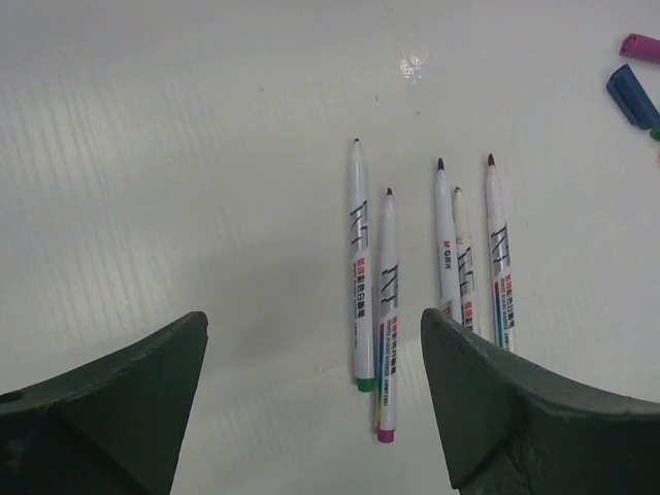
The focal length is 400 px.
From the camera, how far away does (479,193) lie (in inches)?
8.89

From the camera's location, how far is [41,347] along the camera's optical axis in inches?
7.08

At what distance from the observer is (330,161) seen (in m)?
0.208

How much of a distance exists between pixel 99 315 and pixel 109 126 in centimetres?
8.8

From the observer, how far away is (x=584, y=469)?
55 millimetres

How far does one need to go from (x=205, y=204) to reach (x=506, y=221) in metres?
0.166

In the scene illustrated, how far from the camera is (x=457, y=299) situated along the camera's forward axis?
21.4 centimetres

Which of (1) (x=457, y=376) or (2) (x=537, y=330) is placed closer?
(1) (x=457, y=376)

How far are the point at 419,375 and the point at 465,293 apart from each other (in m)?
0.051

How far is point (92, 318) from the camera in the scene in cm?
18.4

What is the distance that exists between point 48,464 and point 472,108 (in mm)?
234

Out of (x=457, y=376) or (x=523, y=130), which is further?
(x=523, y=130)

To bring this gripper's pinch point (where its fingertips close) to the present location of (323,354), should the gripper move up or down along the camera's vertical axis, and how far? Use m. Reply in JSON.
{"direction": "down", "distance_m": 0.028}

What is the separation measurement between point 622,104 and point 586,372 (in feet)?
0.545

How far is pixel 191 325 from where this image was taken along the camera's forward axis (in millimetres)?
127

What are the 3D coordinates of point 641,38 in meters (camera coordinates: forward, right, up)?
(0.240, 0.185, 0.128)

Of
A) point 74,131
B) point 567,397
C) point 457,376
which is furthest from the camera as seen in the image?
point 74,131

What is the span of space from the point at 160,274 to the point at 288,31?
138 millimetres

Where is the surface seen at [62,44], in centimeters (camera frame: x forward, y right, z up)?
(18.2, -12.5, 9.5)

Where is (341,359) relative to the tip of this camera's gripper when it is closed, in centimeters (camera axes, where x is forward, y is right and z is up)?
(6.1, 1.2, -3.2)

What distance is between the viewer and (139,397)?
9.4cm

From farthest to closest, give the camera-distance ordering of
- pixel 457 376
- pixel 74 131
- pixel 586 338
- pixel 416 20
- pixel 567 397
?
pixel 586 338 → pixel 416 20 → pixel 74 131 → pixel 457 376 → pixel 567 397

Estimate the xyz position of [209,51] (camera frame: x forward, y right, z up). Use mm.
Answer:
(196, -62, 98)

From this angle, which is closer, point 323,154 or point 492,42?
point 323,154

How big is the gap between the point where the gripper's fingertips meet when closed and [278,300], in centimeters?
5.8

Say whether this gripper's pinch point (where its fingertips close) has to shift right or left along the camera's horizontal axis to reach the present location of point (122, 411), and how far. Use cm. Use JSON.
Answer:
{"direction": "left", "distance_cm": 3.8}

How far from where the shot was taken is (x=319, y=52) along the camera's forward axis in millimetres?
207
